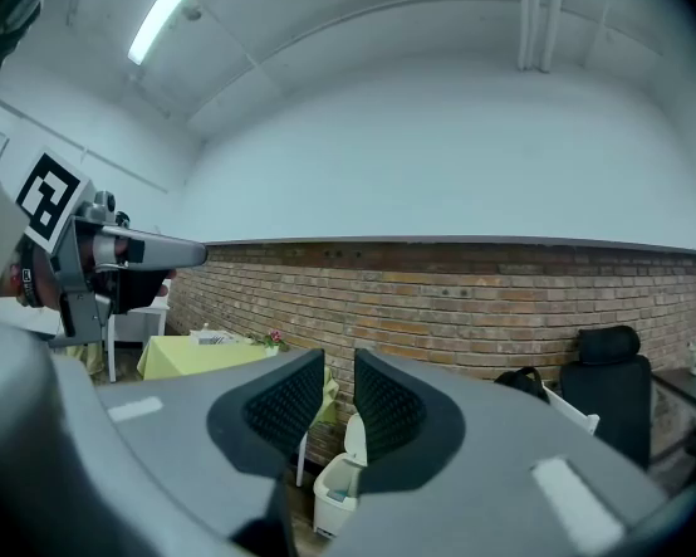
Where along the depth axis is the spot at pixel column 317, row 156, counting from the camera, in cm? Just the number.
107.0

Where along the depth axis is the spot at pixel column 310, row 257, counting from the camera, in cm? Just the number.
113.0

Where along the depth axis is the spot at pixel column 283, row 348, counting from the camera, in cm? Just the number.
109.8

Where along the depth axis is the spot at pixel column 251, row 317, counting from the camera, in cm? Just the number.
123.6

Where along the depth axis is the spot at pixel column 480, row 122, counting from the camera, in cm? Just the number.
70.8

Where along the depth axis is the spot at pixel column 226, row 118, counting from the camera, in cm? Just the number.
166.4

